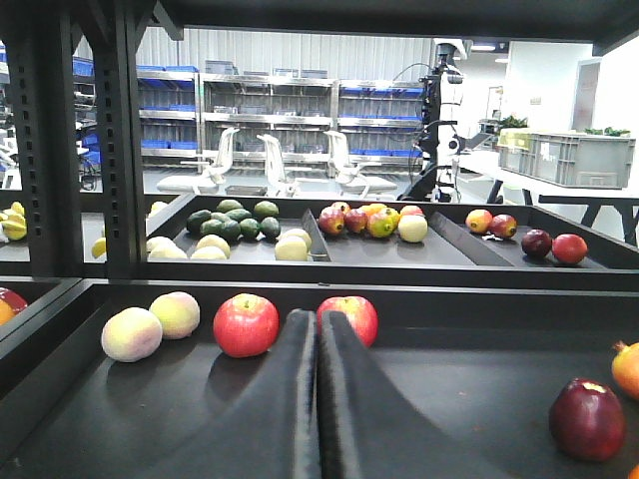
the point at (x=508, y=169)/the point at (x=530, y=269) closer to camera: The point at (x=530, y=269)
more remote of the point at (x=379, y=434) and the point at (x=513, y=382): The point at (x=513, y=382)
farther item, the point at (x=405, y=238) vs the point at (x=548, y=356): The point at (x=405, y=238)
